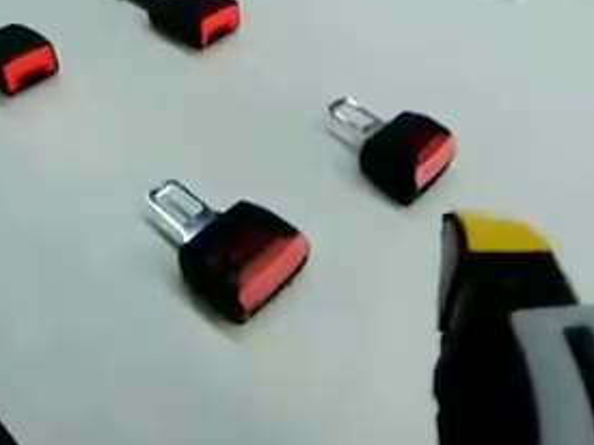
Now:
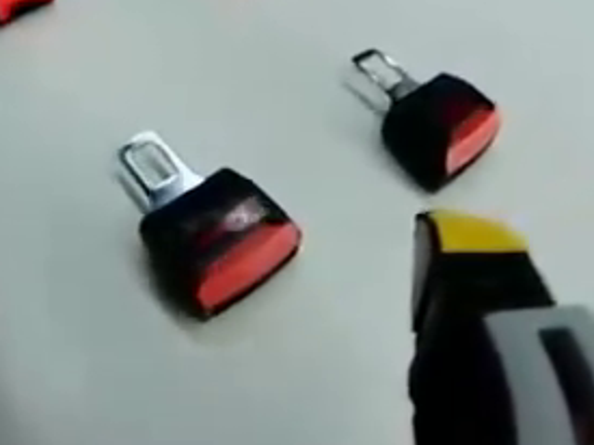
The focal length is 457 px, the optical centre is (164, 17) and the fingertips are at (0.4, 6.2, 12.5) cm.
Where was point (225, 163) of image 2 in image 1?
[241, 197]
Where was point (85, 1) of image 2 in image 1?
[87, 71]
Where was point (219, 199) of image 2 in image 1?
[241, 225]
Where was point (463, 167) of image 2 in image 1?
[427, 185]
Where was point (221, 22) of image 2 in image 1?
[209, 85]
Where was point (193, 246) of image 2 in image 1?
[227, 264]
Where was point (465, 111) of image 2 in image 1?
[426, 139]
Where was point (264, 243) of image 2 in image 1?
[283, 255]
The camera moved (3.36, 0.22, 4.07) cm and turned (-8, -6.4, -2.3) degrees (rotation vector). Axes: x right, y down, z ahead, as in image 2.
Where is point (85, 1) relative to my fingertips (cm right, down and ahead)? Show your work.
Same point in image 1: (87, 71)
Lens distortion: small
Corrected for the turn = (87, 71) rotated by (8, 6.4, 2.3) degrees = (138, 5)
Parallax in x = 138 - 85 = 53 px
Pixels from centre = 138 - 164 = -26 px
Depth = (focal length · move right - pixels from centre · move ahead) / parallax = (457 · 3.36 - (-26) · 4.07) / 53 = (1535.52 - (-105.82)) / 53 = 1641.34 / 53 = 31.0 cm
Right of the camera = (x - centre x) · depth / focal length = (85 - 164) · 31.0 / 457 = -5.4 cm
Down from the camera = (y - centre y) · depth / focal length = (1 - 17) · 31.0 / 457 = -1.1 cm
From the fingertips = (right, down, depth) - fingertips = (-5.4, -1.1, 31.0) - (0.4, 6.2, 12.5) = (-5.8, -7.3, 18.5) cm
If I closed now, would that point be between the fingertips? no
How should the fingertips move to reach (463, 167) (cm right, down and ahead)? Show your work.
Same point in image 1: (427, 185)
Lens distortion: too large to triangulate
Depth by eye ≈ 17.2 cm
Right of the camera ≈ 13.9 cm
Down from the camera ≈ 7.0 cm
From the fingertips = (right, down, depth) - fingertips = (13.9, 7.0, 17.2) - (0.4, 6.2, 12.5) = (13.5, 0.8, 4.7) cm
If I closed now, would that point be between the fingertips? no
